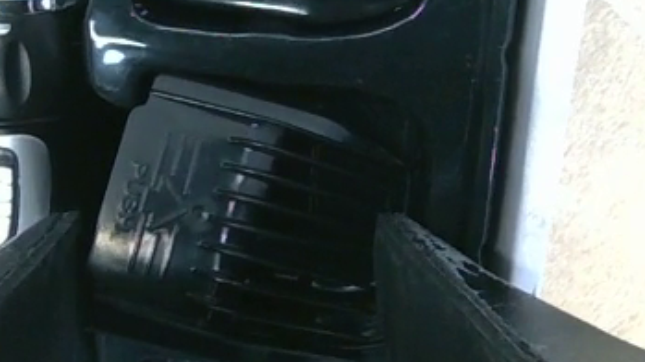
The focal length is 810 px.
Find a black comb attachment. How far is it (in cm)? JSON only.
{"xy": [254, 189], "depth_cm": 14.0}
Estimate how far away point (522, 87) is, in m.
0.128
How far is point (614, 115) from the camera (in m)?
0.180
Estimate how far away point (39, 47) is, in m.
0.148
